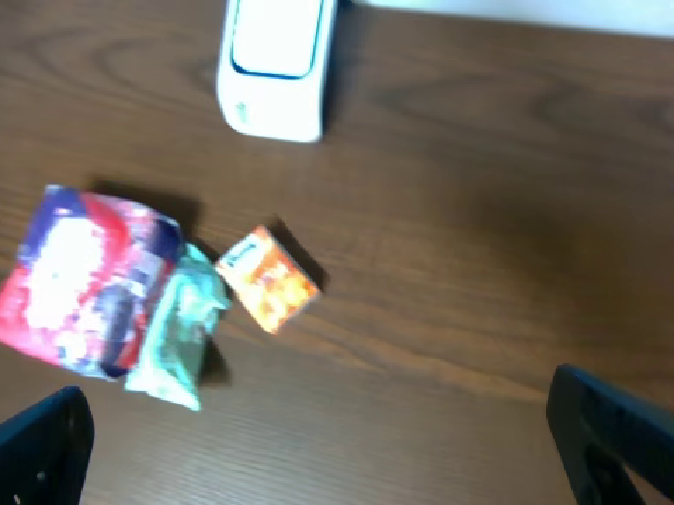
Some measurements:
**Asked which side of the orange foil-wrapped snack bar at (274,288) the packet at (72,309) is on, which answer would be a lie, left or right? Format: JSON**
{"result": "right"}

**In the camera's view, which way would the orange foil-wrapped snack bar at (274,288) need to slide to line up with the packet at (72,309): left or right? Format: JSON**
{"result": "left"}

